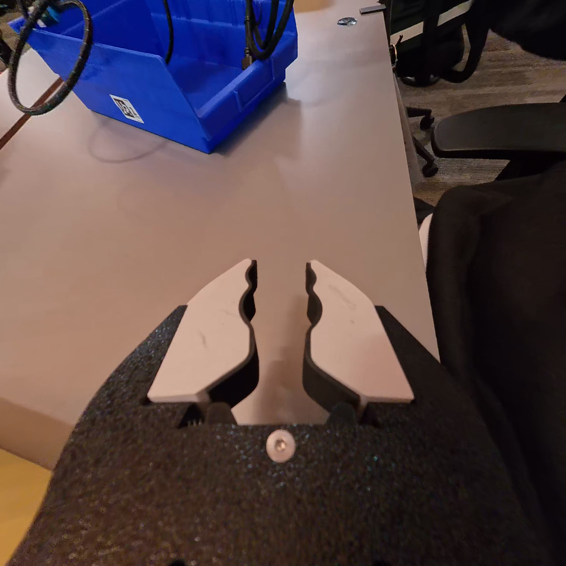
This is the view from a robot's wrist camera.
Estimate depth: the point at (8, 1). -> Roughly 3.282 meters.
Estimate depth: the point at (74, 253). -> Roughly 0.257 meters.
Estimate depth: the point at (144, 53). -> Roughly 0.221 meters.
Estimate depth: the point at (267, 16). -> Roughly 0.317 meters.
Estimate depth: the point at (69, 256). -> Roughly 0.255 meters.
